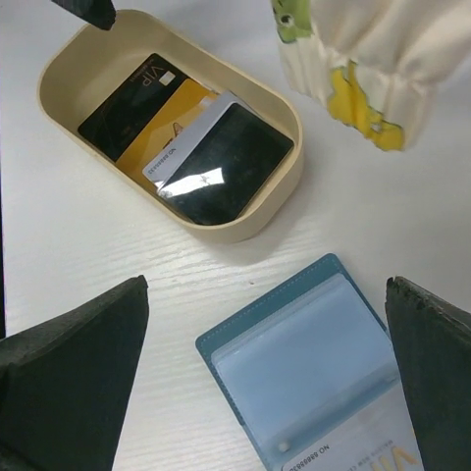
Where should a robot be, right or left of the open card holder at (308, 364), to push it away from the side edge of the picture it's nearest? right
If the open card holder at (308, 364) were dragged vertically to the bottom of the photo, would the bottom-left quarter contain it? no
